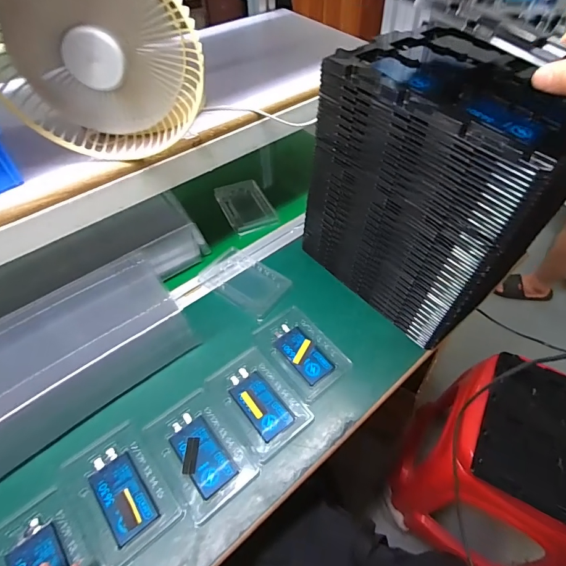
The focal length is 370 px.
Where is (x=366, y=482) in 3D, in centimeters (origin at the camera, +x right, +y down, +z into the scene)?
(23.9, 56.5, 104.5)

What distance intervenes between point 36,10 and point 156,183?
18.3 centimetres

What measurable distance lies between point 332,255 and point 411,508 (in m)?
0.72

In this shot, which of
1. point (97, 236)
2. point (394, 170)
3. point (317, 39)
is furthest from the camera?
point (317, 39)

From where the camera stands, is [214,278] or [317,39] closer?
[214,278]

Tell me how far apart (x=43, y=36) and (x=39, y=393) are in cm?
35.1

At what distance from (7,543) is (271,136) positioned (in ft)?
1.83

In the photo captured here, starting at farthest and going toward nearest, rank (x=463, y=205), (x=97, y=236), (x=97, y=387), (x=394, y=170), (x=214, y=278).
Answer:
(x=214, y=278) > (x=97, y=236) > (x=97, y=387) > (x=394, y=170) > (x=463, y=205)

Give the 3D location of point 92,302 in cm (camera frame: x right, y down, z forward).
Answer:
(-24.2, 2.4, 49.3)

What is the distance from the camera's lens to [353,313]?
0.56 m

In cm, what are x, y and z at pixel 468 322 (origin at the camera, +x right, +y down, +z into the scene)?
(55.6, 11.8, 108.0)

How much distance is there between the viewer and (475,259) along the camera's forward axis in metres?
0.39

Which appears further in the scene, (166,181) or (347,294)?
(347,294)

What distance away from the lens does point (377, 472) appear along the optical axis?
1054 mm

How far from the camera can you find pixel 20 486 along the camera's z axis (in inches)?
16.57

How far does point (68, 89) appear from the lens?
0.40 meters

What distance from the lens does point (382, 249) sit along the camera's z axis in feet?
1.63

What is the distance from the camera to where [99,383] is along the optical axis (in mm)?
458

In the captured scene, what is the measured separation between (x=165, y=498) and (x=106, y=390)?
0.483 feet

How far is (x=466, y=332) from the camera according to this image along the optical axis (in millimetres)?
1083

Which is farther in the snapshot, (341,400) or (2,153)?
(341,400)

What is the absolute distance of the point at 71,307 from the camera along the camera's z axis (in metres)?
0.48

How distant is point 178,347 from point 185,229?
0.18m
